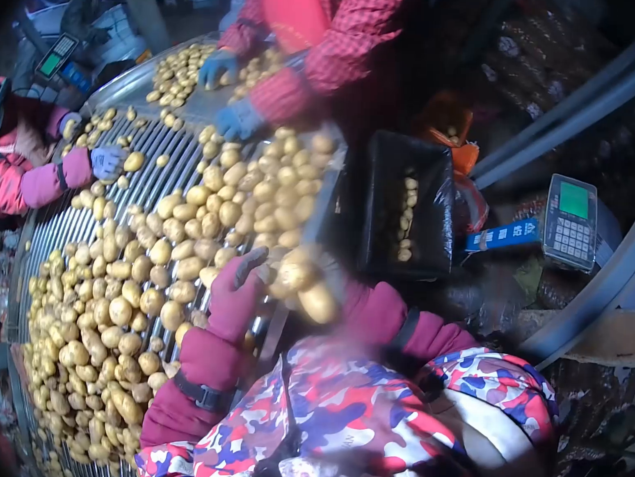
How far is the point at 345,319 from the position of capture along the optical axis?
37.6 centimetres

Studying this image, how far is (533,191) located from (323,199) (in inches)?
67.31

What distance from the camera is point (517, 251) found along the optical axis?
1187 mm

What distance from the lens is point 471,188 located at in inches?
33.55

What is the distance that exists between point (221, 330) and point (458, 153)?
0.981 m

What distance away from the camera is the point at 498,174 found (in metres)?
0.828

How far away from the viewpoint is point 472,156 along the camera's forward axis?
83.7 centimetres

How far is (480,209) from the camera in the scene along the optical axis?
2.857 ft

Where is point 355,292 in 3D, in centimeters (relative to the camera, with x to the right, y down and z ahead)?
(5.8, 8.3, 38.2)

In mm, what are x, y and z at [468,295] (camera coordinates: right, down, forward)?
(925, 345, 1321)

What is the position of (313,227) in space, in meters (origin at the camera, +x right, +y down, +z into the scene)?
(-0.009, -0.020, 0.485)

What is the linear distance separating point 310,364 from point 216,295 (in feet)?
0.516

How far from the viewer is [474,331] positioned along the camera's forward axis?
4.164 ft

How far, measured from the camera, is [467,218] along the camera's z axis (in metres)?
0.889

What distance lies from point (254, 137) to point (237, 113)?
106 millimetres

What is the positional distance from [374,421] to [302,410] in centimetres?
6.3

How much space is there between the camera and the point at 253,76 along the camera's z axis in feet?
2.009
